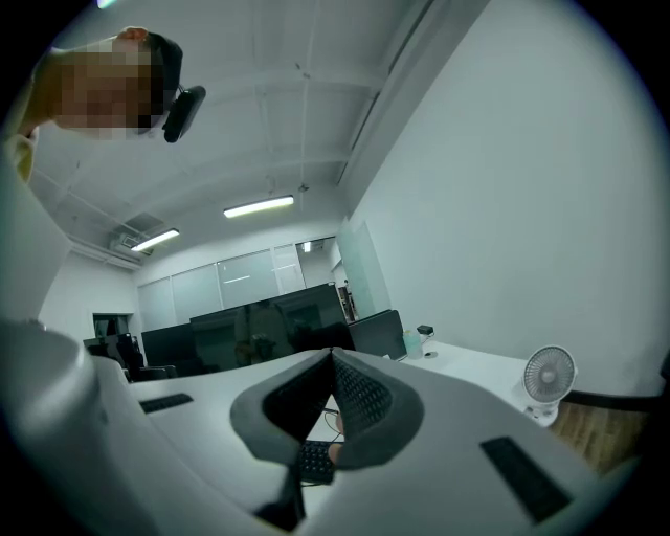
Query: What's the z-distance of the spot at pixel <339, 155> from the camera, in metres?
Result: About 2.46 m
Query: Depth to the spot at pixel <202, 172>, please. Answer in metres.
Result: About 1.87 m
Query: From where this photo was taken, how far away is the spot at pixel <248, 342>, in metres?
Result: About 0.50 m
Query: The spot at pixel <329, 154> closer than 5 m to the lens?
Result: Yes
Query: Give an estimate of the distance between the spot at pixel <202, 172> and the spot at pixel <339, 155>. Answer in metres.
Result: About 2.36 m
